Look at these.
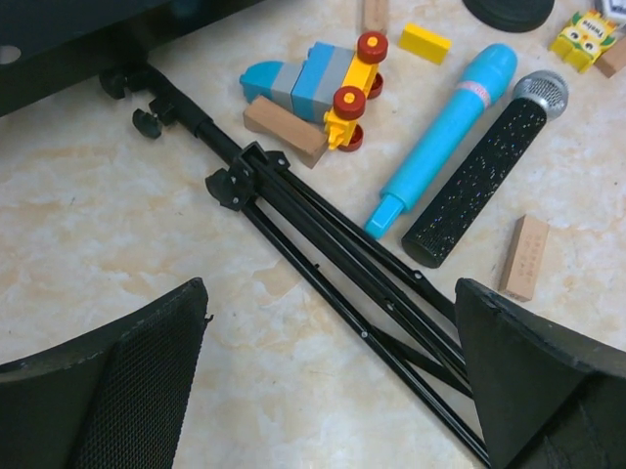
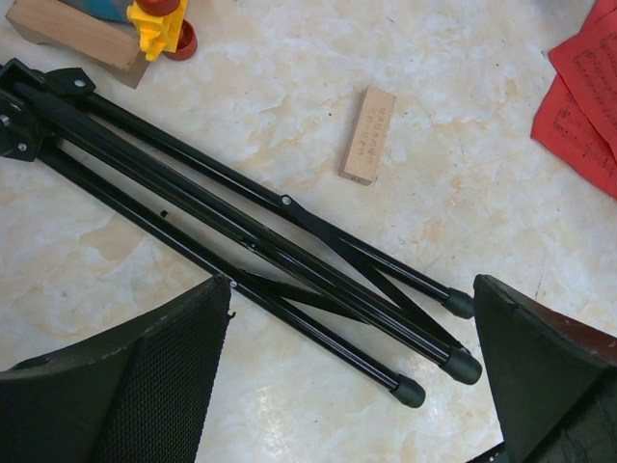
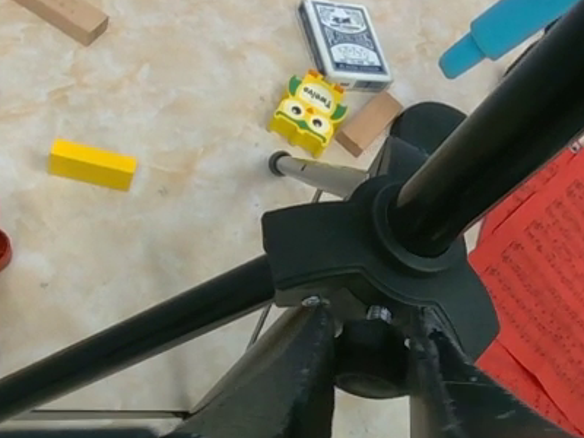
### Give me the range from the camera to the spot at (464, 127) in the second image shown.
Somewhere near 35.0 cm.

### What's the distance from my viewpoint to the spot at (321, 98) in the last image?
The spot at (321, 98) in the last image sits about 52.1 cm away.

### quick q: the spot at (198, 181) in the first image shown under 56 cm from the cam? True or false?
true

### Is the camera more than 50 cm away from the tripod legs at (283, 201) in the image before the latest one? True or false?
false

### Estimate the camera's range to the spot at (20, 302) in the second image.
Its depth is about 27.4 cm.

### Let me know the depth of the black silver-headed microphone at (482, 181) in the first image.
Its depth is about 35.9 cm.

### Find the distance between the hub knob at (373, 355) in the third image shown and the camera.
That's 14.4 cm.

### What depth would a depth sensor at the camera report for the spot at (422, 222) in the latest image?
Around 15.5 cm.

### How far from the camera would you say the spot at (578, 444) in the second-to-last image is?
7.4 cm, roughly.

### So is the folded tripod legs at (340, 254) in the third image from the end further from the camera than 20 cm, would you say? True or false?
true

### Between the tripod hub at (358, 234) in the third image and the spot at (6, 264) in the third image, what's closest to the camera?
Closer: the tripod hub at (358, 234) in the third image

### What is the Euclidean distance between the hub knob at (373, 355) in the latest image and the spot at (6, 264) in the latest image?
Around 30.6 cm, point to point.

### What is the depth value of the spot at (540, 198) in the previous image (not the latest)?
Approximately 35.4 cm.

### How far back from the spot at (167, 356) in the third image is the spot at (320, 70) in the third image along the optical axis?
15.8 cm farther.

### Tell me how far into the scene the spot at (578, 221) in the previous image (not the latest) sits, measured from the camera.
Roughly 35.7 cm from the viewpoint.

